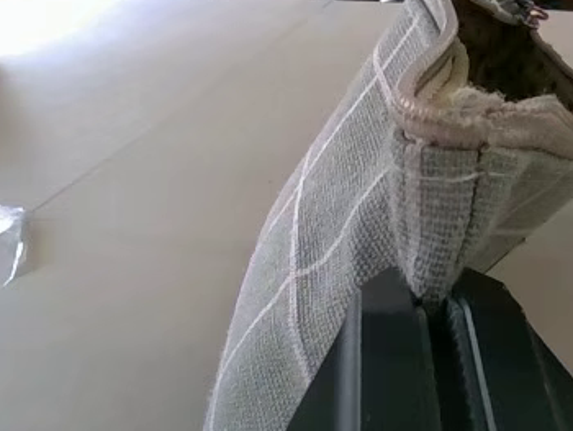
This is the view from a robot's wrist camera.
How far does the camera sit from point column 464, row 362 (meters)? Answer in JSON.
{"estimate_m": 0.068}
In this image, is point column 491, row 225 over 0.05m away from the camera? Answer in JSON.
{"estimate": true}
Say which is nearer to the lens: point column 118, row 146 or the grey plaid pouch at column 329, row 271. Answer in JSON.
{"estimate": "grey plaid pouch at column 329, row 271"}
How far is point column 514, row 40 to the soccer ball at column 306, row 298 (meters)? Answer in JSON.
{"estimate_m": null}
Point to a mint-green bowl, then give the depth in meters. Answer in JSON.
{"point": null, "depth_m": null}
